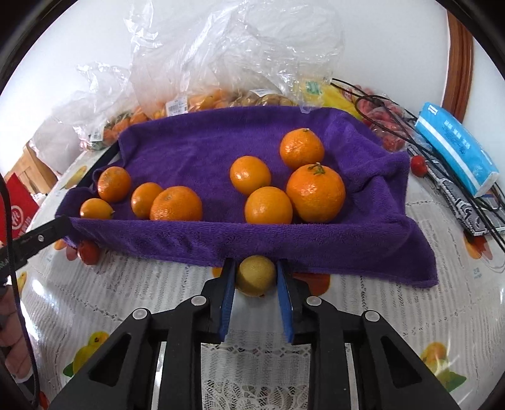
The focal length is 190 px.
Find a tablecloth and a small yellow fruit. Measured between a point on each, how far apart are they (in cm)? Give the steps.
Tablecloth: pixel (389, 305), depth: about 10.0 cm
Small yellow fruit: pixel (256, 275), depth: about 10.5 cm
Offset in the image plane: about 9.7 cm
Depth offset = 10.5 - 10.0 = 0.5 cm
Straight-line distance = sqrt(offset in the image plane^2 + depth offset^2) = sqrt(9.7^2 + 0.5^2) = 9.7 cm
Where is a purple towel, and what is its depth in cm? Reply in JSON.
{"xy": [196, 151], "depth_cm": 22.6}
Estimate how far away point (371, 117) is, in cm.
22.3
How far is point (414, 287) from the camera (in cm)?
10.3
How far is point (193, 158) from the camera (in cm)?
21.7
